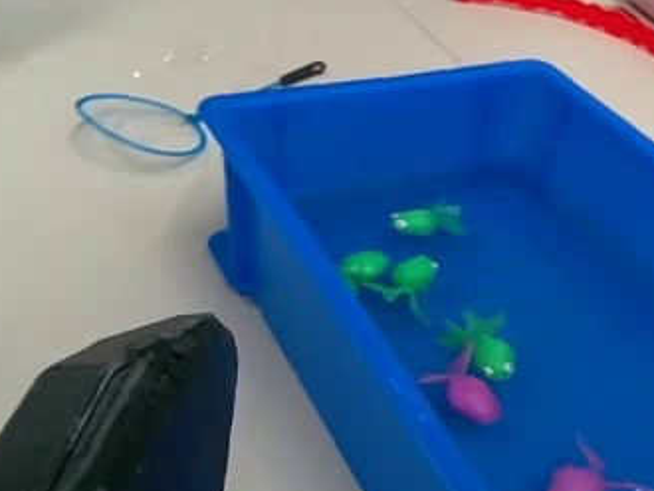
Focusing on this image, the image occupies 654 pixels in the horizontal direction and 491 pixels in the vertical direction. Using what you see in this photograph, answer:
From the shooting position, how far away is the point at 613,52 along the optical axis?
0.642 metres

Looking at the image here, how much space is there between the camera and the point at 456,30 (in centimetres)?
63.2

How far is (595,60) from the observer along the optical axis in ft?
2.061

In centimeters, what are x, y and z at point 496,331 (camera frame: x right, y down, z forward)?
(7.5, 3.8, 33.6)

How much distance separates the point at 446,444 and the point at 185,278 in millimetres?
186

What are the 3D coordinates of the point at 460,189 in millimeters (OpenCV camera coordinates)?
(71, -30, 408)

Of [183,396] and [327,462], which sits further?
[327,462]

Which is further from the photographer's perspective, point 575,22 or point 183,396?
point 575,22

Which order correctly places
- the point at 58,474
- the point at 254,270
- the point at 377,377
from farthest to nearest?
the point at 254,270, the point at 377,377, the point at 58,474

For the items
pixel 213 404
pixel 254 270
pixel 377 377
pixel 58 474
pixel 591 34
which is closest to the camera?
pixel 58 474

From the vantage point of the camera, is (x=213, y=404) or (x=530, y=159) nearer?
(x=213, y=404)

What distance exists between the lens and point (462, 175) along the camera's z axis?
15.92 inches

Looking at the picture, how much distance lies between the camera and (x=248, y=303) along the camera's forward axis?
34.9 cm

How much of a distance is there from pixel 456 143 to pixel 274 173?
96 millimetres

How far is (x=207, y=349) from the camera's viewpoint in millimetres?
90

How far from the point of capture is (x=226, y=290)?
35.7cm

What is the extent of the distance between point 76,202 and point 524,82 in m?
0.235

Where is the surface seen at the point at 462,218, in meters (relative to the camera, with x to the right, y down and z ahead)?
(0.071, -0.014, 0.401)

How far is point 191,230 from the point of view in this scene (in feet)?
1.291

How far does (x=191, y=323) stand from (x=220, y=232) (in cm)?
29.3

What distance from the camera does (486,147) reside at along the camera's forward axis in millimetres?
402

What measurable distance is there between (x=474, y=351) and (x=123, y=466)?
0.265m

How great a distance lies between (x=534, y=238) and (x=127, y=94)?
263mm
